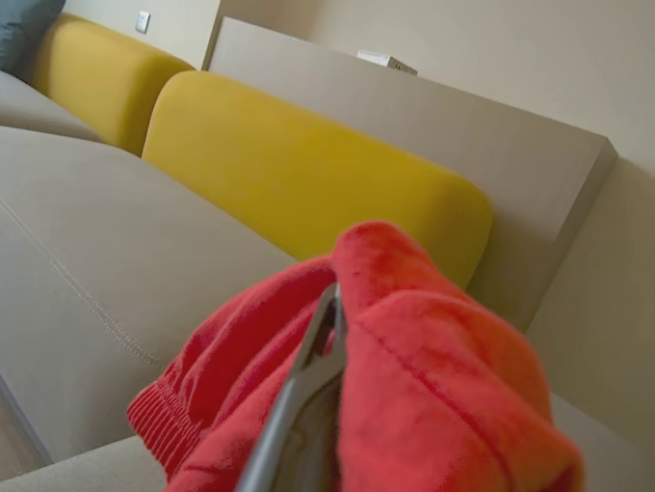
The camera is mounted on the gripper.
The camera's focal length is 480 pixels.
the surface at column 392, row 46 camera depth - 1616 millimetres
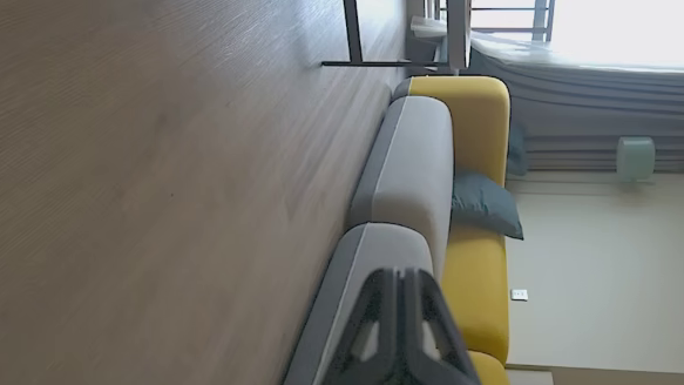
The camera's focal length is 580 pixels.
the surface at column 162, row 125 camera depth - 949 millimetres
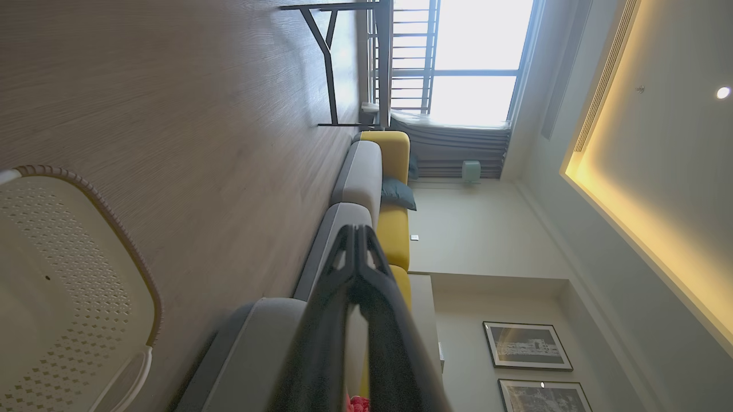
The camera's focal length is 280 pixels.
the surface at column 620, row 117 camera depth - 2091 millimetres
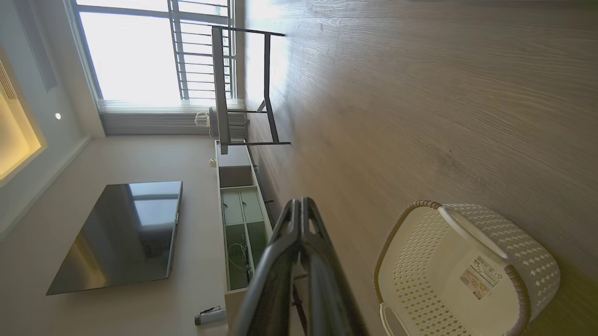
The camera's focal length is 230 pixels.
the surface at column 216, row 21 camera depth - 3042 millimetres
